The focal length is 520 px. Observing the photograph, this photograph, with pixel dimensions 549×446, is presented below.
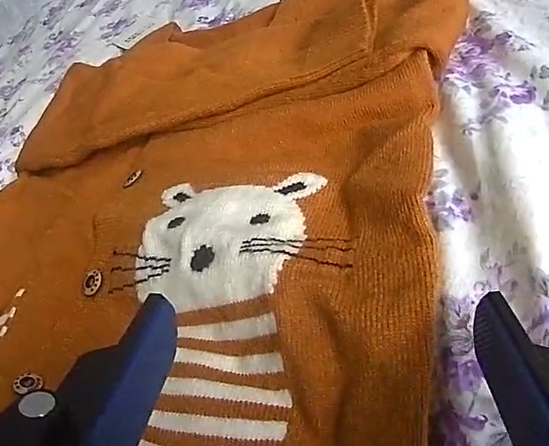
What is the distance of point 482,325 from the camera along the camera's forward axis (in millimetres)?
107

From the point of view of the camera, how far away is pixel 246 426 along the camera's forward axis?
13.8 cm

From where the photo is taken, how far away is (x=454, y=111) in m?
0.20

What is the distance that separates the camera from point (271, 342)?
15.0 centimetres

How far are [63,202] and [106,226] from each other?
5.4cm

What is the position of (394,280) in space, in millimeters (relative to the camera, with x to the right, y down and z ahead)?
(34, 17, 144)

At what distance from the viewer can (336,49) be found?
249 mm

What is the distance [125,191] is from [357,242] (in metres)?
0.13

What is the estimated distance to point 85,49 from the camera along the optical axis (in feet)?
1.61

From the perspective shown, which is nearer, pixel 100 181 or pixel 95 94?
pixel 100 181

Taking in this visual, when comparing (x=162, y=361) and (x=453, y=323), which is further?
(x=453, y=323)

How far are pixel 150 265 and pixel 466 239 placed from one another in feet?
0.38

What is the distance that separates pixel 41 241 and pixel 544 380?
0.763ft

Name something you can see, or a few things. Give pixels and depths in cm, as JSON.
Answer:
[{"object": "orange sweater", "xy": [325, 135], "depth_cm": 21.5}]

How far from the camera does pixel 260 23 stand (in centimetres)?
34.3

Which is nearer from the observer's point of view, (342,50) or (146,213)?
(146,213)

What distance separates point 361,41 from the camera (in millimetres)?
241

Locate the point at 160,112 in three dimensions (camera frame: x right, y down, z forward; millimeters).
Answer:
(-64, -60, 275)
